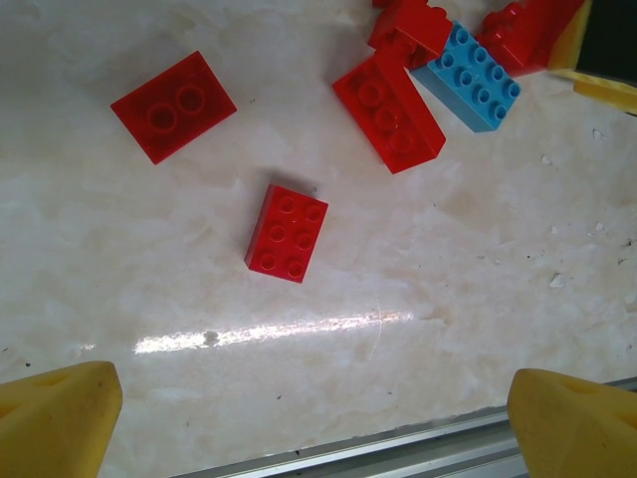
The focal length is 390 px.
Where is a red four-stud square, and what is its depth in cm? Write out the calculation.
Location: (172, 106)
Edges: (133, 135), (217, 79)
Apparent size = sqrt((217 - 133)^2 + (135 - 79)^2) = 101 px
Physical size ≈ 4.8 cm
Distance from the camera = focal length * physical size / apparent size = 390 * 4.8 / 101 = 18.5 cm
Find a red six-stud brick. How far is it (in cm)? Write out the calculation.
Location: (287, 232)
Edges: (272, 275), (299, 192)
Apparent size = sqrt((299 - 272)^2 + (275 - 192)^2) = 87 px
Physical size ≈ 4.7 cm
Distance from the camera = focal length * physical size / apparent size = 390 * 4.7 / 87 = 21.1 cm
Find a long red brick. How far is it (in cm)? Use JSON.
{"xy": [388, 110], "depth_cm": 21.3}
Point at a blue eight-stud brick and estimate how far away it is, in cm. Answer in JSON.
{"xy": [466, 78], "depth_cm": 22.9}
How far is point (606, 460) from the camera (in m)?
0.07
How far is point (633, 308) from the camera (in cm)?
34.3
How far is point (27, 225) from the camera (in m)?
0.19
